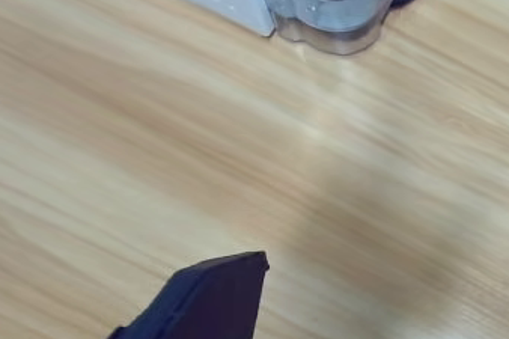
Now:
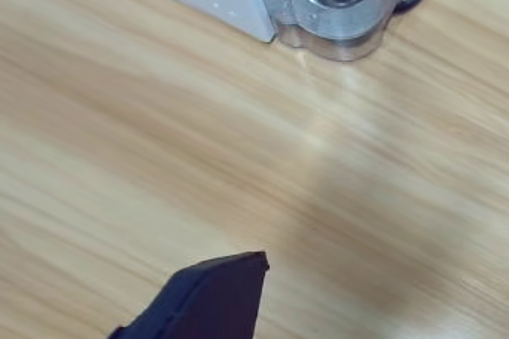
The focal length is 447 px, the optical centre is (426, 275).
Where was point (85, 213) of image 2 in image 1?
[86, 204]
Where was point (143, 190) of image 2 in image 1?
[144, 182]
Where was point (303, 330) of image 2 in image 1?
[302, 320]
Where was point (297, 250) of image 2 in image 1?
[296, 241]
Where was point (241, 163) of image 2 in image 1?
[241, 155]
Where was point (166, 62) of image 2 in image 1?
[168, 57]
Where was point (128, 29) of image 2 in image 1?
[131, 25]
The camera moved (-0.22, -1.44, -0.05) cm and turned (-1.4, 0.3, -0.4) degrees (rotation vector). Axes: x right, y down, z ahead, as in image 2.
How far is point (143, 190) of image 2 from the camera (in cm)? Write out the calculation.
In image 1: (144, 182)
Lens distortion: small
Without the rotation = (144, 182) rotated by (1.4, -0.3, 0.4) degrees = (140, 168)
Shift in y = 168 - 190 = -22 px
Pixels from centre = 168 - 275 = -107 px
Depth = (focal length × move down - pixels from centre × move ahead) / shift = (447 × (-1.44) - (-107) × (-0.05)) / (-22) = (-643.68 - 5.35) / (-22) = -649.03 / (-22) = 29.5 cm
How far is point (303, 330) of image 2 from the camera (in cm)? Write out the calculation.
In image 1: (302, 320)
Lens distortion: small
Without the rotation = (302, 320) rotated by (1.4, -0.3, 0.4) degrees = (299, 308)
Shift in y = 308 - 330 = -22 px
Pixels from centre = 308 - 275 = 33 px
Depth = (focal length × move down - pixels from centre × move ahead) / shift = (447 × (-1.44) - 33 × (-0.05)) / (-22) = (-643.68 - (-1.65)) / (-22) = -642.03 / (-22) = 29.2 cm
